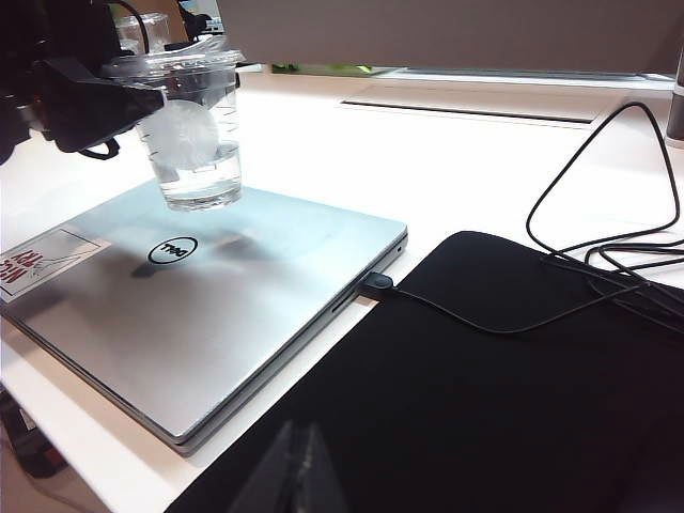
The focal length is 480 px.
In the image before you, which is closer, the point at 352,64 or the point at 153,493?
the point at 153,493

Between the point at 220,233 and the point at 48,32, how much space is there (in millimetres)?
183

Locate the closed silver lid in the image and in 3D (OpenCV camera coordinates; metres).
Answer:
[224, 310], at (-0.082, 0.037, 0.326)

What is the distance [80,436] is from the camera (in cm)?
27.8

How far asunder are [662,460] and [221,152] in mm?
322

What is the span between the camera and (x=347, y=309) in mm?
334

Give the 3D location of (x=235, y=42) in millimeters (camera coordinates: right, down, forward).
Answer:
(-235, -444, 1019)

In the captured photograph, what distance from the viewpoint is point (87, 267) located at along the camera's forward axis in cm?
40.1

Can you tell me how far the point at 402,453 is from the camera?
23.2cm

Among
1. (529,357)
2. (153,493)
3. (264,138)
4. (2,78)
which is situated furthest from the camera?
(264,138)

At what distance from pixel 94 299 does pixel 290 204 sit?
0.175 m

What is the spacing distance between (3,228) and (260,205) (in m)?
0.320

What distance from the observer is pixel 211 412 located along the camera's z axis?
255 millimetres

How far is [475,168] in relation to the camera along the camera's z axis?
0.496 metres

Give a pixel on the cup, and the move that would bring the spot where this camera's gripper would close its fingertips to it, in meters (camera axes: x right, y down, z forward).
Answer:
(193, 135), offset (-0.100, -0.122, 0.250)

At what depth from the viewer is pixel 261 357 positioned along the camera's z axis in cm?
28.3

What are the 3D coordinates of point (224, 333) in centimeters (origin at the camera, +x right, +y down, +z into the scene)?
(-7.7, 5.0, 30.6)

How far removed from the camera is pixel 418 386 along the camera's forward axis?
0.264 metres

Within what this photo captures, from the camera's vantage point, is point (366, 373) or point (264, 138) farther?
point (264, 138)
